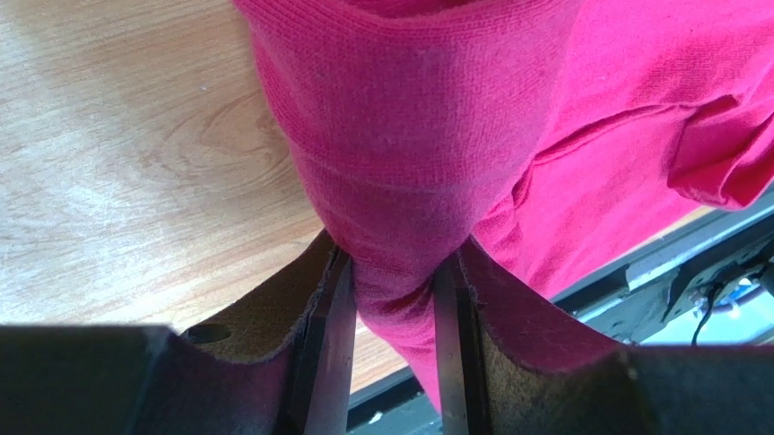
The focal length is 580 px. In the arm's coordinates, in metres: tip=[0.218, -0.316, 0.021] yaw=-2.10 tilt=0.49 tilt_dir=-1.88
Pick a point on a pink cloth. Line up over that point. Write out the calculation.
Pink cloth: pixel (529, 94)
Where the gripper would land: (376, 191)
Gap right in the image ≈ 0.013 m
Gap up in the image ≈ 0.054 m
Image right, in the arm's axes = (cos(yaw), sin(yaw)) = (cos(-2.10), sin(-2.10)) = (-0.505, -0.863)
Image up, in the arm's axes = (-sin(yaw), cos(yaw)) = (0.863, -0.505)
Move = gap right × image right + gap up × image up = 0.013 × (-0.505, -0.863) + 0.054 × (0.863, -0.505) = (0.040, -0.038) m
New position = tip + move = (0.218, -0.316) + (0.040, -0.038) = (0.258, -0.354) m
Length of the move = √(0.040² + (-0.038)²) = 0.055 m
Lined up to begin with (within 0.02 m)? 0.055 ≥ 0.02, so no
